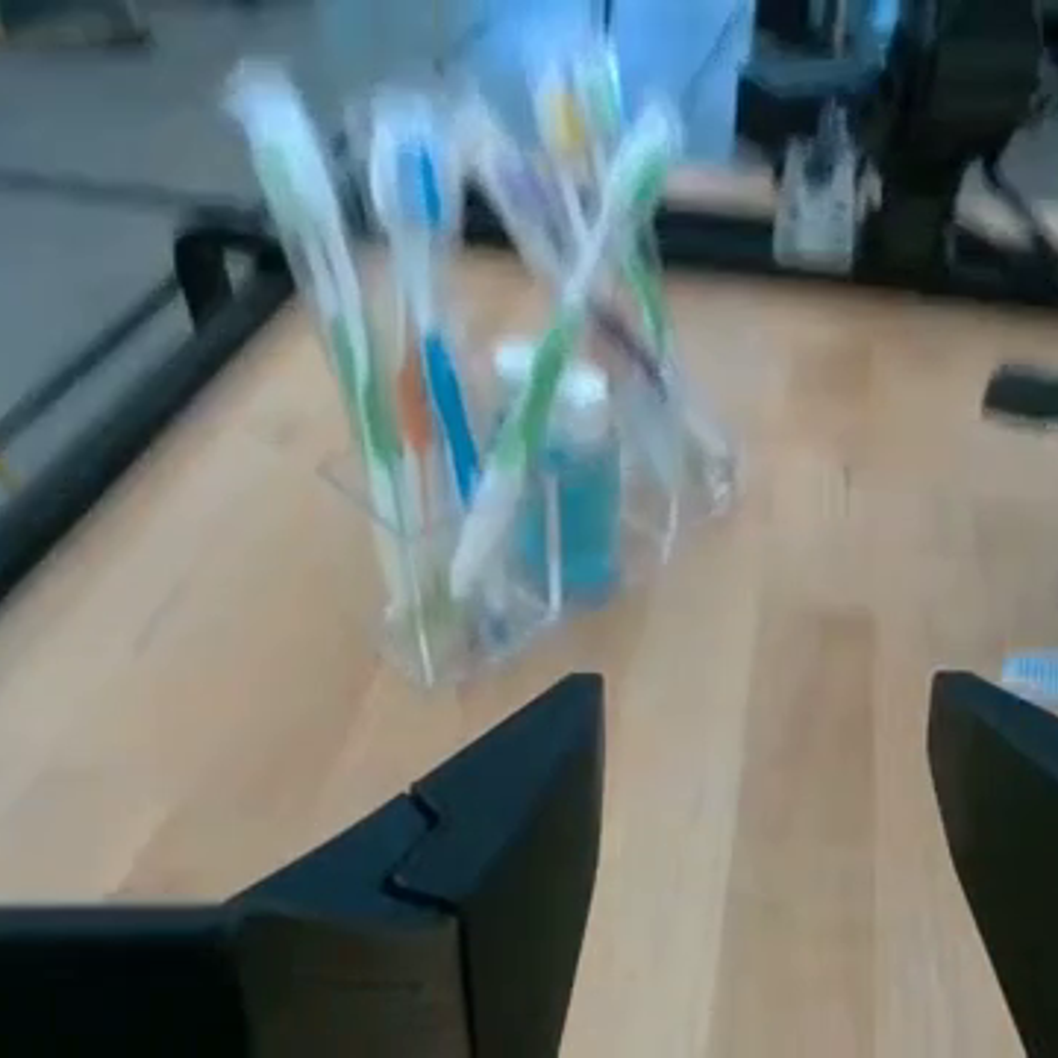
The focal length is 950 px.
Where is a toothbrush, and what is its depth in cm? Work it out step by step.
Location: (650, 148)
Endpoints: (460, 595), (663, 113)
Span in the image = sqrt((663 - 460)^2 + (595 - 113)^2) = 523 px
Physical span ≈ 17.8 cm
Distance = focal length * physical span / span in the image = 950 * 17.8 / 523 = 32.3 cm
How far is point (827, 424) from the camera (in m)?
0.499
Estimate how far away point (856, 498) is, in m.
0.454
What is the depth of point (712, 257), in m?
0.611
